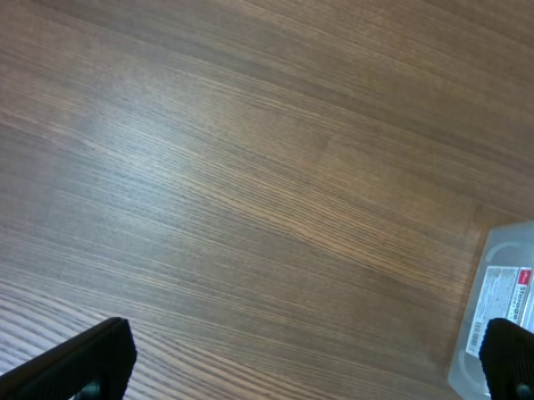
**the container at pixel x=533, y=253 less than 50 cm from the end effector fingertips
(a) Yes (b) No**
a

**State whether the label at pixel x=506, y=284 appears left or right of the gripper.
(a) right (b) left**
a

**Along the gripper's forward direction, how far do the fingertips have left to the label at pixel x=506, y=284?
(a) 38.3 cm (b) 84.1 cm (c) 17.4 cm**
c

